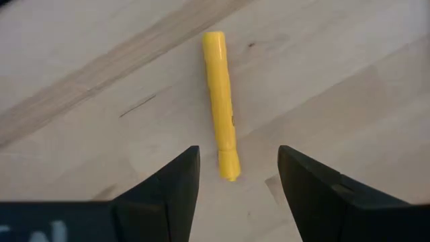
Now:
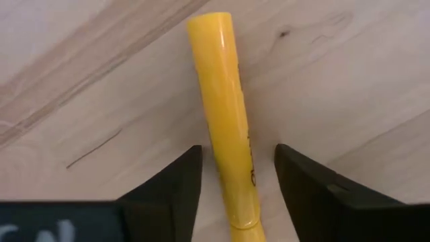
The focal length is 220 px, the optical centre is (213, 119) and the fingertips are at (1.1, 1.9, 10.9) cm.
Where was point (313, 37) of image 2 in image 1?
[266, 48]
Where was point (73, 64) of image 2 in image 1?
[131, 56]
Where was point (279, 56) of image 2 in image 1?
[248, 57]
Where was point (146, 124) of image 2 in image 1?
[170, 92]
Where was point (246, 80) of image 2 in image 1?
[230, 69]
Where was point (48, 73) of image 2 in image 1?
[114, 60]
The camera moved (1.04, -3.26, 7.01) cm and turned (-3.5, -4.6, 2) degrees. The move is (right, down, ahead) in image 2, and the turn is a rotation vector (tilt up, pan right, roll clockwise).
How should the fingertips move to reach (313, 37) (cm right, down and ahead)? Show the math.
In image 1: (266, 48)
Lens distortion: small
With the camera's turn undone = (266, 48) rotated by (3.5, 4.6, -2) degrees = (284, 29)
Shift in x = 284 - 313 = -29 px
Pixels from centre = 284 - 213 = 71 px
Depth = (focal length * move right - pixels from centre * move ahead) / shift = (220 * 1.04 - 71 * 7.01) / (-29) = (228.8 - 497.71) / (-29) = -268.91 / (-29) = 9.3 cm
Right of the camera = (x - centre x) * depth / focal length = (313 - 213) * 9.3 / 220 = 4.2 cm
Down from the camera = (y - centre y) * depth / focal length = (37 - 119) * 9.3 / 220 = -3.5 cm
From the fingertips = (right, down, depth) - fingertips = (4.2, -3.5, 9.3) - (1.1, 1.9, 10.9) = (3.1, -5.4, -1.6) cm
Would the fingertips close on that exact spot? no
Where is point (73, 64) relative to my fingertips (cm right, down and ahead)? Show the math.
In image 1: (131, 56)
Lens distortion: small
With the camera's turn undone = (131, 56) rotated by (3.5, 4.6, -2) degrees = (147, 46)
Shift in x = 147 - 73 = 74 px
Pixels from centre = 147 - 213 = -66 px
Depth = (focal length * move right - pixels from centre * move ahead) / shift = (220 * 1.04 - (-66) * 7.01) / 74 = (228.8 - (-462.66)) / 74 = 691.46 / 74 = 9.3 cm
Right of the camera = (x - centre x) * depth / focal length = (73 - 213) * 9.3 / 220 = -5.9 cm
Down from the camera = (y - centre y) * depth / focal length = (64 - 119) * 9.3 / 220 = -2.3 cm
From the fingertips = (right, down, depth) - fingertips = (-5.9, -2.3, 9.3) - (1.1, 1.9, 10.9) = (-7.0, -4.2, -1.6) cm
Would the fingertips close on that exact spot? no
